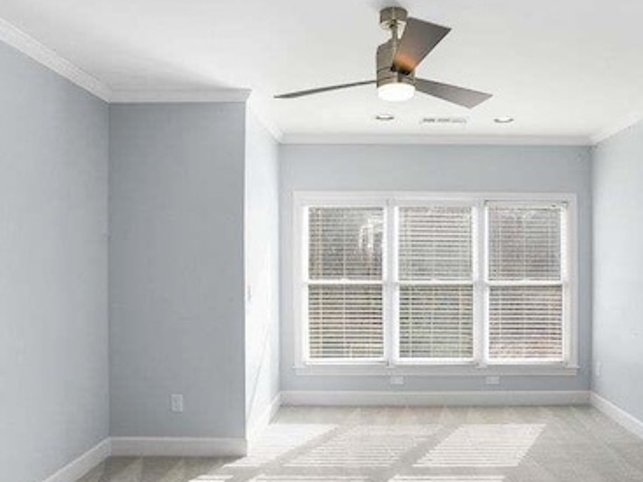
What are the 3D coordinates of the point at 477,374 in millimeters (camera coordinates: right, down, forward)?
(1490, 1272, 6311)

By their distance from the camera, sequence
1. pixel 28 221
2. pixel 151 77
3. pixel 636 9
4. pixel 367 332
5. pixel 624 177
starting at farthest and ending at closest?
pixel 367 332 → pixel 624 177 → pixel 151 77 → pixel 28 221 → pixel 636 9

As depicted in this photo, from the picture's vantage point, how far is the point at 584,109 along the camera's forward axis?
515cm

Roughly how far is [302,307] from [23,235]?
304 centimetres

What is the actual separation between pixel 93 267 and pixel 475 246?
3.43 metres

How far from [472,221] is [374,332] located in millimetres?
1418

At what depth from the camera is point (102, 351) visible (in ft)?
15.8

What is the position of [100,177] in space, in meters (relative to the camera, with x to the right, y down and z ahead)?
(-1.50, -0.43, 4.84)

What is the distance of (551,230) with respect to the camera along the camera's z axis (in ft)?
21.0

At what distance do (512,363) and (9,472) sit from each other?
14.2 ft

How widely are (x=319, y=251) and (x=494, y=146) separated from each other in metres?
1.95

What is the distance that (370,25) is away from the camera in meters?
3.40

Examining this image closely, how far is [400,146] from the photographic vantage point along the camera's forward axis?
6443 millimetres

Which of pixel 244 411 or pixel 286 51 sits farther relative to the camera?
pixel 244 411

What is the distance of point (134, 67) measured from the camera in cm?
434

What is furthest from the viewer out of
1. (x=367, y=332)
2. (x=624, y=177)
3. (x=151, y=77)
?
(x=367, y=332)

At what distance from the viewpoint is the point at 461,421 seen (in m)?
5.71

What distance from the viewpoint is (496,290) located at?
6.39 m

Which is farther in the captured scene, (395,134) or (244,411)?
(395,134)

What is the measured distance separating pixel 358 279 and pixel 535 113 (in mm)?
2256

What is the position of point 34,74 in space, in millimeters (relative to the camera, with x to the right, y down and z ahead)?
(-1570, -914, 3962)

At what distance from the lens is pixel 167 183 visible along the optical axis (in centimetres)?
491

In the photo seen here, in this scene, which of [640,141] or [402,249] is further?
[402,249]
